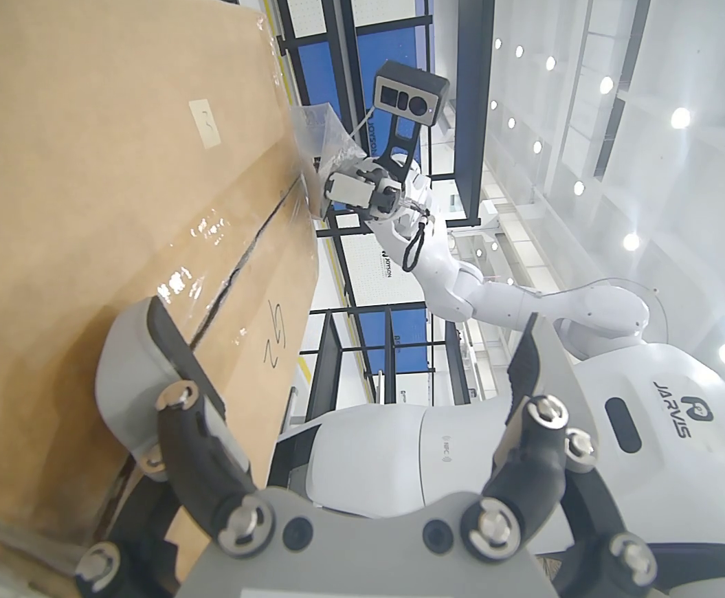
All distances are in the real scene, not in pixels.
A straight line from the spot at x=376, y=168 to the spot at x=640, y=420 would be 41.1 cm long.
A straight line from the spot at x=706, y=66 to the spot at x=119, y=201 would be 557.1 cm long.
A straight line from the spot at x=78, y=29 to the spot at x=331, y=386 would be 167.2 cm long.
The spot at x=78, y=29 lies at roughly 8.9 cm from the camera.
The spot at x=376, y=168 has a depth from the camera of 32.4 cm.
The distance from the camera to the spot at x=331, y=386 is 167.4 cm.
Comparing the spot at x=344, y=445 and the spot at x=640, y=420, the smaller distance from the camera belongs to the spot at x=640, y=420.
